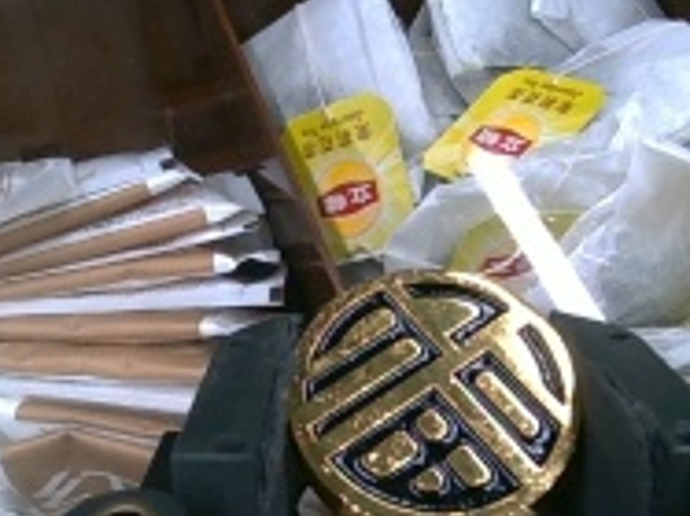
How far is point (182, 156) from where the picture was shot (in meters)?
0.20

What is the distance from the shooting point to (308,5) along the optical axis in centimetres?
18.7

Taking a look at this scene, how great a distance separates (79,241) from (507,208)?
0.08 metres

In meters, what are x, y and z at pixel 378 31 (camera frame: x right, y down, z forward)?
(0.007, -0.048, 0.177)

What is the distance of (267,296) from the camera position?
148 millimetres

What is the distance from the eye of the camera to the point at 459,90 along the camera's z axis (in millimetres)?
177

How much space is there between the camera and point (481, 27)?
179 mm

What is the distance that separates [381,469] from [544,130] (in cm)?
8.9

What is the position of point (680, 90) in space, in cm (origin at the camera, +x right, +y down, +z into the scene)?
(6.4, -3.2, 15.5)

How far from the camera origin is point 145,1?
7.04 inches

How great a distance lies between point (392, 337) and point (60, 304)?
0.242 feet

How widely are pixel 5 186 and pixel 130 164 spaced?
0.03m

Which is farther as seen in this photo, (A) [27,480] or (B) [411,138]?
(B) [411,138]

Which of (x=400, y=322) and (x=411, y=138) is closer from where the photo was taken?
(x=400, y=322)

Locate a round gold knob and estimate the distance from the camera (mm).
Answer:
(429, 410), 89 mm

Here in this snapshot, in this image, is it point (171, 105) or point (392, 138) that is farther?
point (171, 105)

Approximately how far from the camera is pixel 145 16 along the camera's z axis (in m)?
0.18

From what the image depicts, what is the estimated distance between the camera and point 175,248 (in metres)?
0.16
